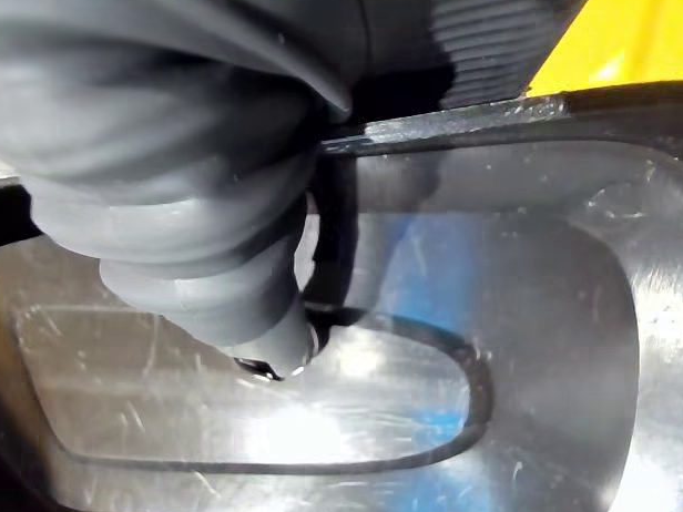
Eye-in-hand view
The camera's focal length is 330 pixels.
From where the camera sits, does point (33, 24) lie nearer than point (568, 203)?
yes
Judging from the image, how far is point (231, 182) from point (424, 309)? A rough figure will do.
6 centimetres
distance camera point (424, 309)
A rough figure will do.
10 centimetres
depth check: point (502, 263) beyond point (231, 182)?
yes
